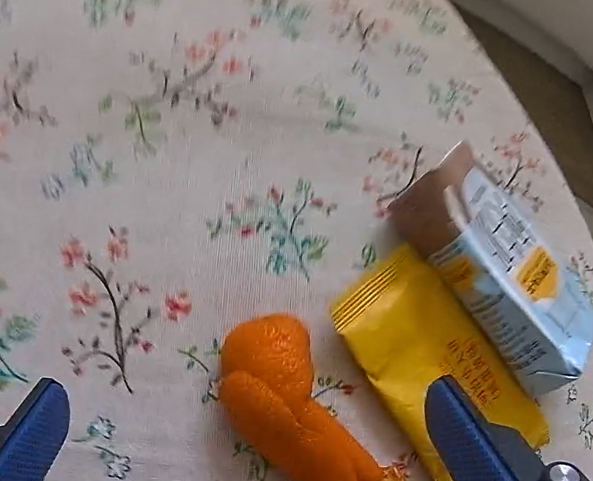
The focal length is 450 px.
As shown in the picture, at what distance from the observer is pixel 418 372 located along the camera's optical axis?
0.18 meters

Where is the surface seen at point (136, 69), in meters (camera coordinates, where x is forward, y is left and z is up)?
(0.191, 0.073, 0.081)

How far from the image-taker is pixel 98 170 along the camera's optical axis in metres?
0.17

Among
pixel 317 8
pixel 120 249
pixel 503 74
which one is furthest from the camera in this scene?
pixel 503 74

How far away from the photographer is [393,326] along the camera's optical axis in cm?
18.0

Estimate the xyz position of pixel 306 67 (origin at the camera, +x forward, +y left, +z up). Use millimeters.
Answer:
(226, -6, 91)

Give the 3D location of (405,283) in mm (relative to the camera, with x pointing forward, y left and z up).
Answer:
(189, -47, -18)

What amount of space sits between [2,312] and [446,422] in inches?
5.92

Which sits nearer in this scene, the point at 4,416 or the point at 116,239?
the point at 4,416

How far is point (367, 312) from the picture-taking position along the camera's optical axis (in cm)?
17.7

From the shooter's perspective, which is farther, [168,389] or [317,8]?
[317,8]

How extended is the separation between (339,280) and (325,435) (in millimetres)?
70

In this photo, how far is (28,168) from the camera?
6.35 inches

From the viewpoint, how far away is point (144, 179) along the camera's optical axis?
7.01 inches

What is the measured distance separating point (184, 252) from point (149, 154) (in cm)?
4.6

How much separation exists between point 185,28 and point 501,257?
0.617ft

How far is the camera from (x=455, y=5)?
0.83m

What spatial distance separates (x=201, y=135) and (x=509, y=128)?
20.8 centimetres

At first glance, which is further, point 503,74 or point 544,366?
point 503,74

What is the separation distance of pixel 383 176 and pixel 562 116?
0.84 m

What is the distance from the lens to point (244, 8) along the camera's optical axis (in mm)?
227

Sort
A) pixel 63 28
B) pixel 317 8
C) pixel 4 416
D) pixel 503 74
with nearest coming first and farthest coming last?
pixel 4 416 → pixel 63 28 → pixel 317 8 → pixel 503 74

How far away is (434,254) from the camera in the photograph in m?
0.19
